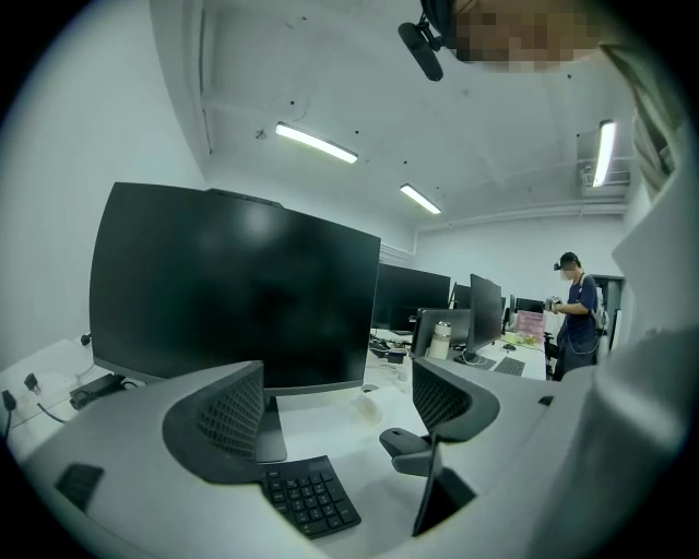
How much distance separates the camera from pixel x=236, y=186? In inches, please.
96.6 in
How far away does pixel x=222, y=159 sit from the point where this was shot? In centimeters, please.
225.3 cm
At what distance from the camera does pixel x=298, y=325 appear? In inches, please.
10.3 in
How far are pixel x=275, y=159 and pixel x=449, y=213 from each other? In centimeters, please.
425.8 cm
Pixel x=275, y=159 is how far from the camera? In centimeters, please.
273.2 cm
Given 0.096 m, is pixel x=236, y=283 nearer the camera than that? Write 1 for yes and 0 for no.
0
